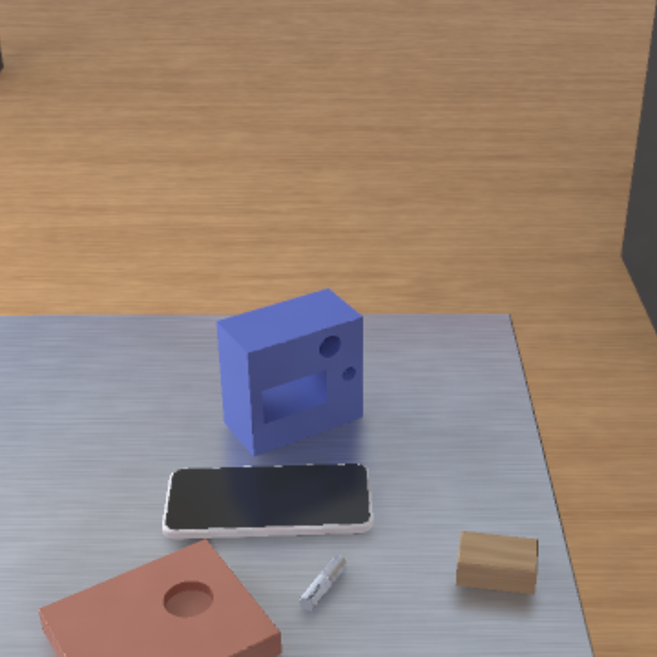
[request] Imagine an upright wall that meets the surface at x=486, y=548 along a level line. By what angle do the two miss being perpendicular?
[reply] 0°
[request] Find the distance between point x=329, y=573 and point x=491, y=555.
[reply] 10.5 cm
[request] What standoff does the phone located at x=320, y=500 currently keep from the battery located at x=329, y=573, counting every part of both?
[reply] 2.9 cm
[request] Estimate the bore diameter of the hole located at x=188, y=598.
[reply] 3.1 cm
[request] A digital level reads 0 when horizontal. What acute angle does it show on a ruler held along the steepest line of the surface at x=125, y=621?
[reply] 0°
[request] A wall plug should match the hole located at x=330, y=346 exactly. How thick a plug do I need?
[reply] 1.9 cm
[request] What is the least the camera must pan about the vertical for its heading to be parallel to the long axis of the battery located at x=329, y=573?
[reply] 31°
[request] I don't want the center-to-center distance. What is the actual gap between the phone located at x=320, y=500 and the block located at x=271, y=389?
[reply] 2.0 cm
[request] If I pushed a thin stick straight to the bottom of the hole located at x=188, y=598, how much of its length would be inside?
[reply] 0.8 cm
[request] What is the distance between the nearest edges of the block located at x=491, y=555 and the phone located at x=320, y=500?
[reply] 6.4 cm
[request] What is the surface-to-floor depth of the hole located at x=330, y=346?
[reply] 1.7 cm
